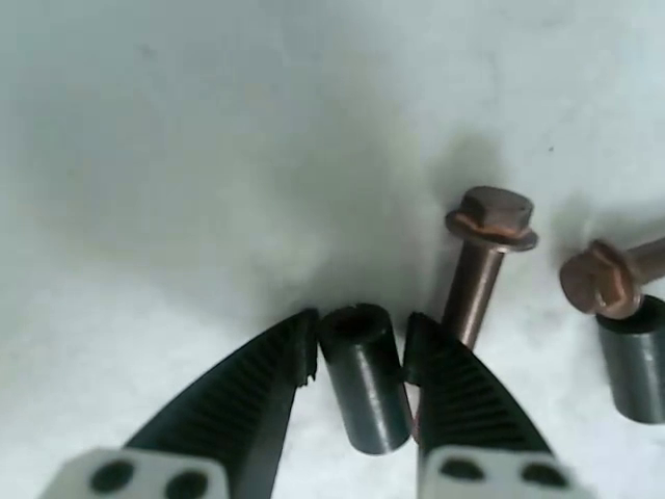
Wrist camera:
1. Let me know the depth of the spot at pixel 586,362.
The distance between the lens and the spot at pixel 586,362 is 5.9 inches.
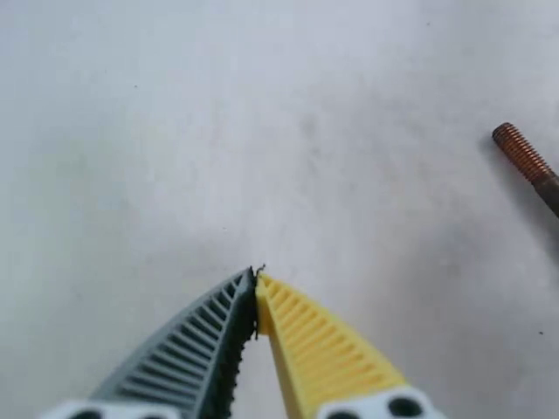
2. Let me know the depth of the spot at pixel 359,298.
The distance between the lens and the spot at pixel 359,298 is 6.2 inches.
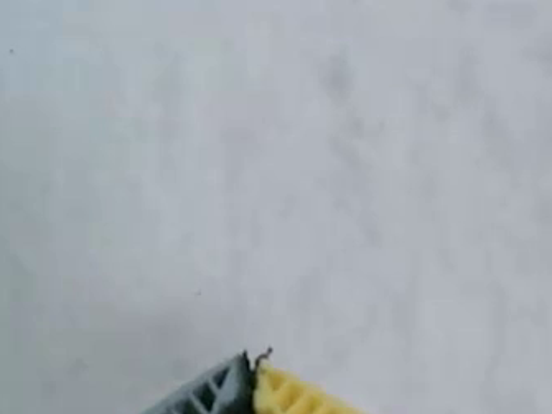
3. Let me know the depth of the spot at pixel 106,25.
The distance between the lens and the spot at pixel 106,25 is 8.4 inches.
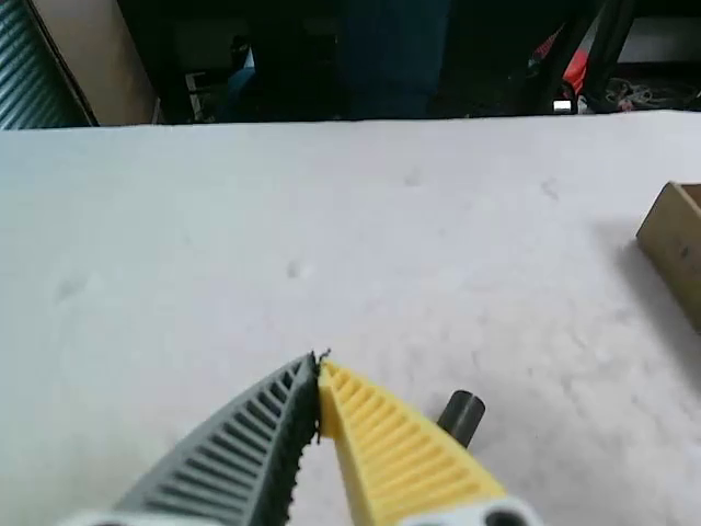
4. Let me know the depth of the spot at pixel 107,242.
The distance between the lens and the spot at pixel 107,242 is 13.9 inches.
